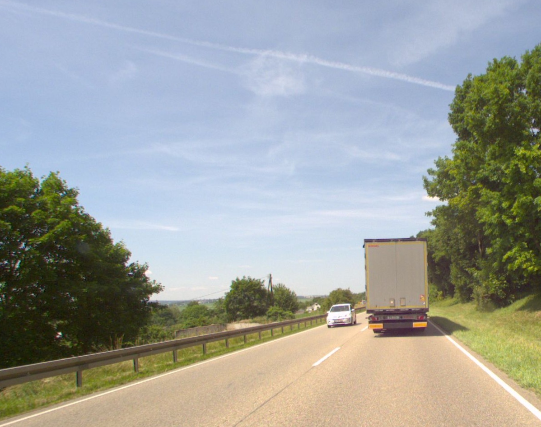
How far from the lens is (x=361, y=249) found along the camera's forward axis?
16888 mm

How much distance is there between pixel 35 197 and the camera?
2467cm

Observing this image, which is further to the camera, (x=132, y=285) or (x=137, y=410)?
(x=132, y=285)

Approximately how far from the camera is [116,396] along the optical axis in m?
9.15

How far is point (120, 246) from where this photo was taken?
27.9m

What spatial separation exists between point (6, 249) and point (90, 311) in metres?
5.13

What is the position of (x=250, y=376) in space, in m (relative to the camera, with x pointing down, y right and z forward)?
(3.49, -0.42, 9.67)

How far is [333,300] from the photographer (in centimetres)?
6837

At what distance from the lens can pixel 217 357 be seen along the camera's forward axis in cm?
1532

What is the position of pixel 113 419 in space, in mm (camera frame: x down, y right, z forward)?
(3000, -2227, 6937)

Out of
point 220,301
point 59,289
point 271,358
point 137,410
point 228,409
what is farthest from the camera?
point 220,301

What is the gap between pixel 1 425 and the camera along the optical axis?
757 centimetres

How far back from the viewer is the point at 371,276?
16655mm

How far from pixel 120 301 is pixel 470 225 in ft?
98.9

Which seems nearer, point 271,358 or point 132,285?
point 271,358

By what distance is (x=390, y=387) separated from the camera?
22.9 ft

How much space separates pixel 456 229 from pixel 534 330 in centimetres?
2585

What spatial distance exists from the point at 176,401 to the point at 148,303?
927 inches

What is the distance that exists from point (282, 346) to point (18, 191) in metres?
14.0

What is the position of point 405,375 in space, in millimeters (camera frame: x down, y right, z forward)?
(3072, 2551, 7869)

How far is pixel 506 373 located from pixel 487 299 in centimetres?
2753

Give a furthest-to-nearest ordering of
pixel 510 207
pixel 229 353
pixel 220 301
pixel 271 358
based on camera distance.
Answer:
1. pixel 220 301
2. pixel 510 207
3. pixel 229 353
4. pixel 271 358

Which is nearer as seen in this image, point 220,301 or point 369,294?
point 369,294
